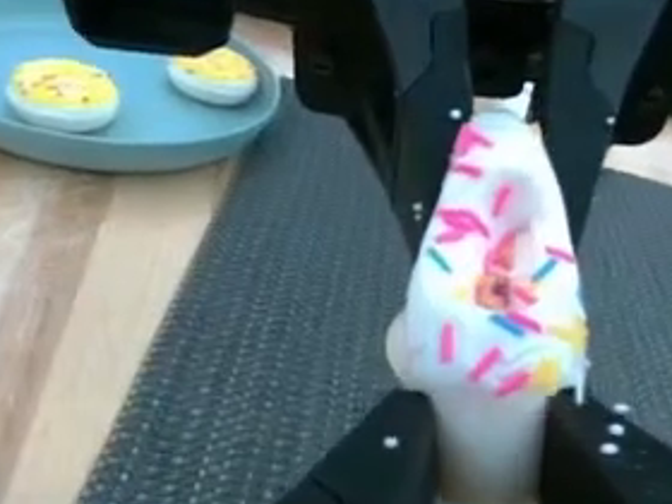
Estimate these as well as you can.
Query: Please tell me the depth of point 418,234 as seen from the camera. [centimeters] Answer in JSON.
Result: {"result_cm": 12.1}
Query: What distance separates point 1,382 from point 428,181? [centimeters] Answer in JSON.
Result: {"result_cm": 18.4}
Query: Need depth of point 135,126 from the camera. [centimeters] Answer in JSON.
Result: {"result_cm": 39.2}
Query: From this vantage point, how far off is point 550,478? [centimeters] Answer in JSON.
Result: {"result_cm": 9.0}
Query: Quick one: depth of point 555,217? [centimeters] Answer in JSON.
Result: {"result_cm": 10.8}
